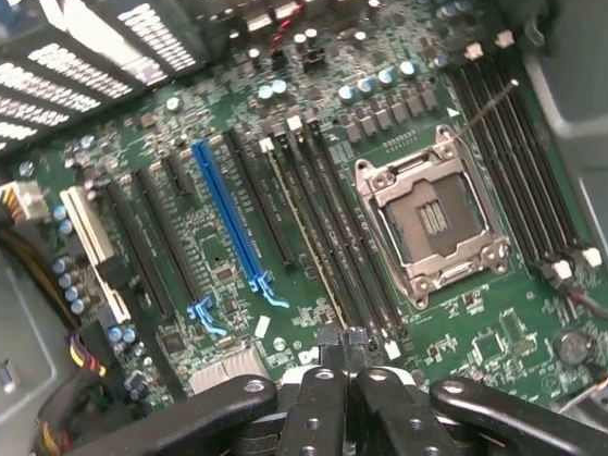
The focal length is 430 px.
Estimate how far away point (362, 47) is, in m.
0.268
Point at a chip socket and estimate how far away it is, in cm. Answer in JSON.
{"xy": [426, 200], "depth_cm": 26.9}
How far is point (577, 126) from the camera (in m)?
0.254
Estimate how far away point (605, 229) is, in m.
0.263
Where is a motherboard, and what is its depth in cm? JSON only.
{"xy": [358, 172], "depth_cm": 26.9}
